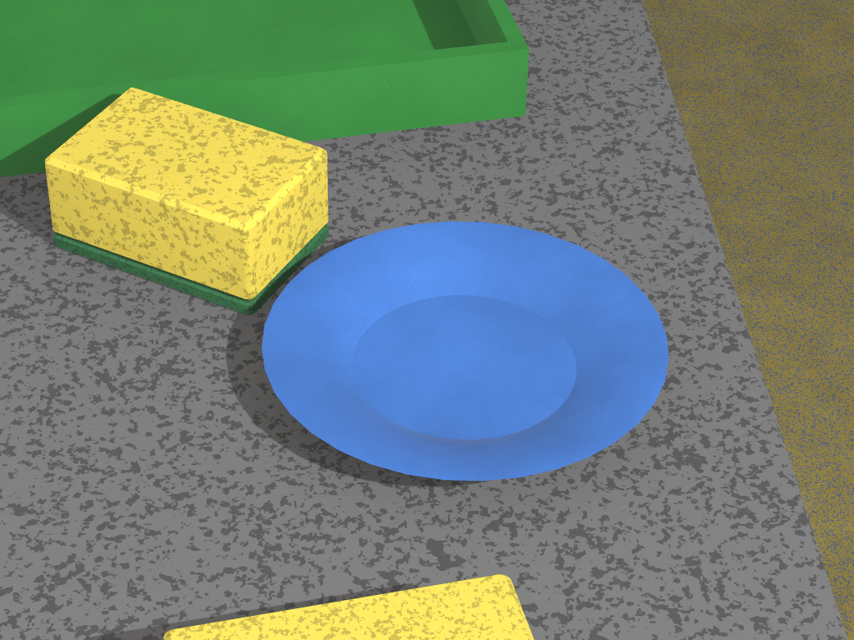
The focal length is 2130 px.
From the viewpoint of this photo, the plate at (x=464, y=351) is 75 centimeters away.
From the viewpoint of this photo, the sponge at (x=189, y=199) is 75 centimeters away.
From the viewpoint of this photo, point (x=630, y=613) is 66 centimeters away.
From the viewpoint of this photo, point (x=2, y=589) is 66 centimeters away.
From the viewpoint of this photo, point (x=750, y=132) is 236 centimeters away.
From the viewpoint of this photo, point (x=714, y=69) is 246 centimeters away.
